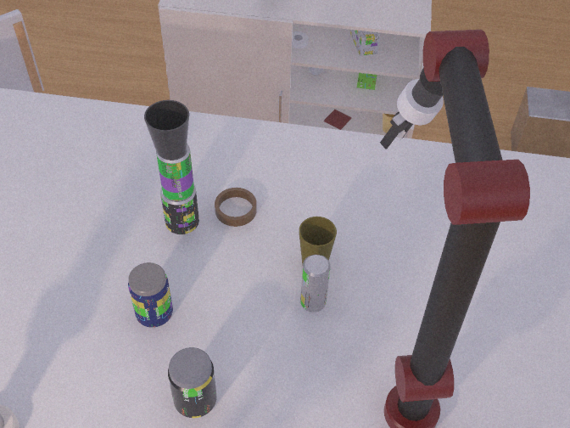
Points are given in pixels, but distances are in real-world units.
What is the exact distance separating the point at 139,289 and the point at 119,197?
1.196 ft

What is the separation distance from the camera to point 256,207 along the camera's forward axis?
168.4 centimetres

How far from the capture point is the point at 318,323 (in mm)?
1518

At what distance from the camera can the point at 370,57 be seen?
2.632 meters

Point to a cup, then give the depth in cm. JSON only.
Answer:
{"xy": [168, 120], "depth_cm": 147.6}

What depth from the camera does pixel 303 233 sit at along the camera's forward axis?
1.553 m

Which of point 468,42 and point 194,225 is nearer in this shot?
point 468,42

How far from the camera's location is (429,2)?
8.350 ft

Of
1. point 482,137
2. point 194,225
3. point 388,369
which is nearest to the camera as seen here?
point 482,137

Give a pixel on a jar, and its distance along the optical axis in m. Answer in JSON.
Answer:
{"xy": [192, 382], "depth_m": 1.290}

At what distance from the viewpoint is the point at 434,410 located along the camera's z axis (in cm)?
137.0

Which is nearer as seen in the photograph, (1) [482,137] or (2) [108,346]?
(1) [482,137]

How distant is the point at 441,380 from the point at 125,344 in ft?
2.014

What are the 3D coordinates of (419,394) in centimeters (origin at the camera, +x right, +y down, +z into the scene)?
(22.3, 29.9, 125.3)

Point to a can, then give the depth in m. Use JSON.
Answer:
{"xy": [315, 283], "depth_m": 1.448}

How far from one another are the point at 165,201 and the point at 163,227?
0.356ft

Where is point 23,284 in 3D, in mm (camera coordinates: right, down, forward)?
(-535, 145, 1561)

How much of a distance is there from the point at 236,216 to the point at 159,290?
0.986 ft

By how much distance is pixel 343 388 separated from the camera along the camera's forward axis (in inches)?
56.35

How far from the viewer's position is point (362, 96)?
276.4 centimetres
